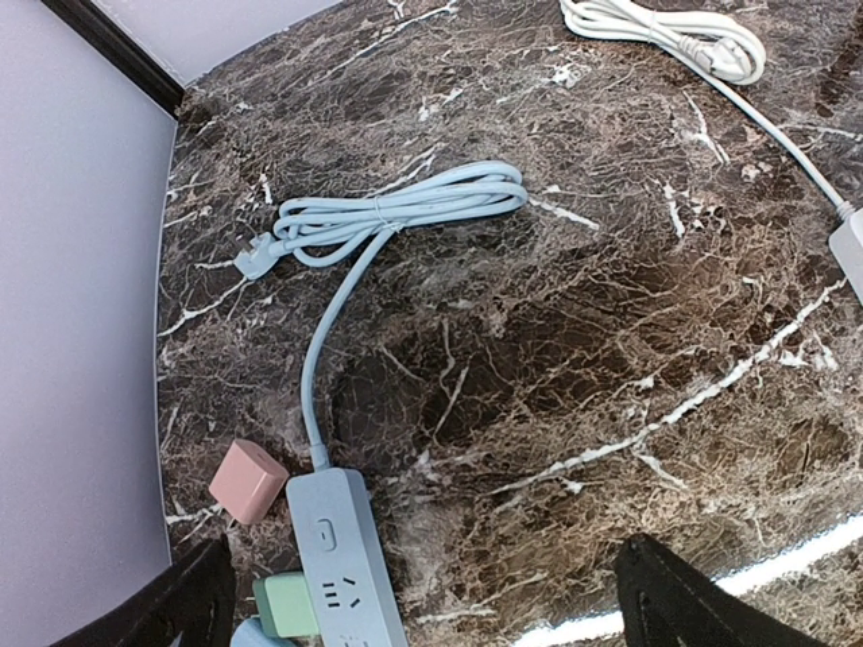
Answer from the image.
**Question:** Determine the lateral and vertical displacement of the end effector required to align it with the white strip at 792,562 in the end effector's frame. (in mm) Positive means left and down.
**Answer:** [-210, 110]

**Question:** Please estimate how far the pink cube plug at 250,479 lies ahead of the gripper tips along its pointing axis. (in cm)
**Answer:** 14.4

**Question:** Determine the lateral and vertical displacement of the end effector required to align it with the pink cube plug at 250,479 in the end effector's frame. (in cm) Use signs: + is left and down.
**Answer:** [11.2, 11.2]

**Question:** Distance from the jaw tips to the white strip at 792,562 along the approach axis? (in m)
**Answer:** 0.048

